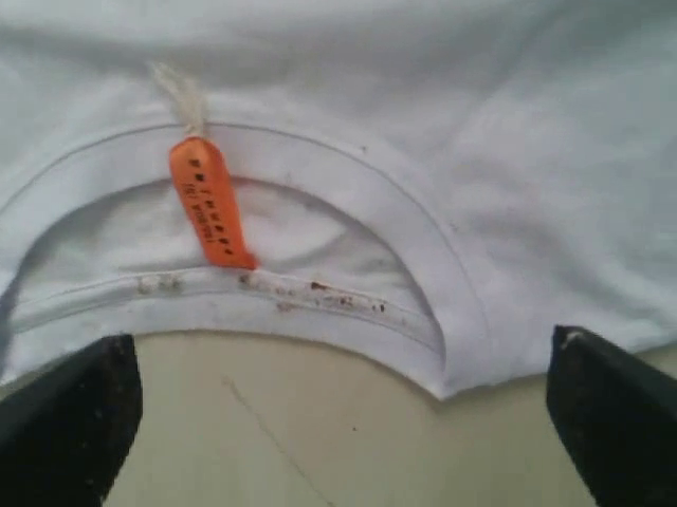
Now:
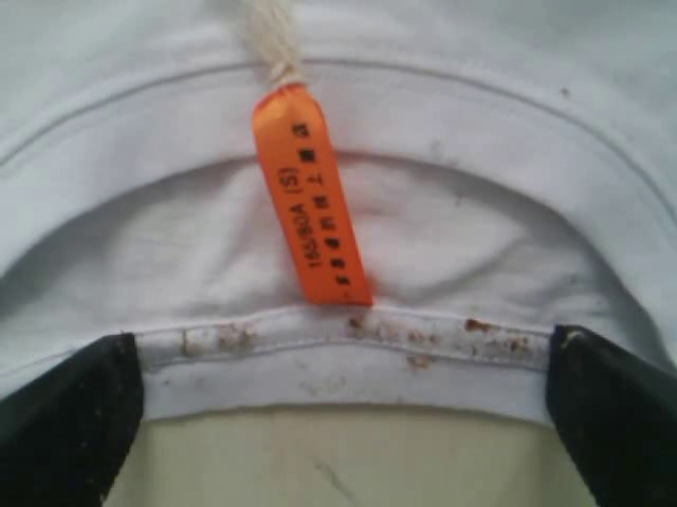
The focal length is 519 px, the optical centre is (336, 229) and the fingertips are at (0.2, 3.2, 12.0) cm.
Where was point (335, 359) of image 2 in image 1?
[233, 302]
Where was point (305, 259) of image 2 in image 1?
[204, 237]
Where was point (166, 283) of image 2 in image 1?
[130, 250]
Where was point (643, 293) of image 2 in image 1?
[417, 273]
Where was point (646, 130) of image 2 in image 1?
[415, 173]
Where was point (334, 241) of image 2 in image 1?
[220, 227]
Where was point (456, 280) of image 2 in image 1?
[305, 257]
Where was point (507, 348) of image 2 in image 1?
[338, 302]
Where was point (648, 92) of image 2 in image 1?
[416, 151]
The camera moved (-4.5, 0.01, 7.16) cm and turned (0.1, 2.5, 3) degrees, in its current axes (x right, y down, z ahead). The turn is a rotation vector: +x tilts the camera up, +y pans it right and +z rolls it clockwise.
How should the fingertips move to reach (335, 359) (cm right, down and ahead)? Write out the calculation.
In image 1: (233, 302)
Lens distortion: small
With the camera's turn undone = (233, 302) rotated by (-0.1, -2.5, -3) degrees = (213, 310)
Disparity in x = 213 - 335 = -122 px
Pixels from centre = 213 - 336 = -123 px
Depth = (focal length * move right - pixels from centre * move ahead) / disparity = (519 * (-4.5) - (-123) * 7.16) / (-122) = (-2335.5 - (-880.68)) / (-122) = -1454.82 / (-122) = 11.9 cm
Right of the camera = (x - centre x) * depth / focal length = (335 - 336) * 11.9 / 519 = 0.0 cm
Down from the camera = (y - centre y) * depth / focal length = (359 - 229) * 11.9 / 519 = 3.0 cm
From the fingertips = (right, down, depth) - fingertips = (0.0, 3.0, 11.9) - (0.2, 3.2, 12.0) = (-0.2, -0.2, -0.1) cm
Between the fingers? yes
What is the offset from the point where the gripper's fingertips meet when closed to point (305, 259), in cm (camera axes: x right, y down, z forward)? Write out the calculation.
In image 1: (204, 237)
Lens distortion: small
With the camera's turn undone = (204, 237) rotated by (-0.1, -2.5, -3) degrees = (180, 246)
Disparity in x = 180 - 305 = -125 px
Pixels from centre = 180 - 336 = -156 px
Depth = (focal length * move right - pixels from centre * move ahead) / disparity = (519 * (-4.5) - (-156) * 7.16) / (-125) = (-2335.5 - (-1116.96)) / (-125) = -1218.54 / (-125) = 9.7 cm
Right of the camera = (x - centre x) * depth / focal length = (305 - 336) * 9.7 / 519 = -0.6 cm
Down from the camera = (y - centre y) * depth / focal length = (259 - 229) * 9.7 / 519 = 0.6 cm
From the fingertips = (right, down, depth) - fingertips = (-0.6, 0.6, 9.7) - (0.2, 3.2, 12.0) = (-0.8, -2.6, -2.3) cm
Between the fingers? no
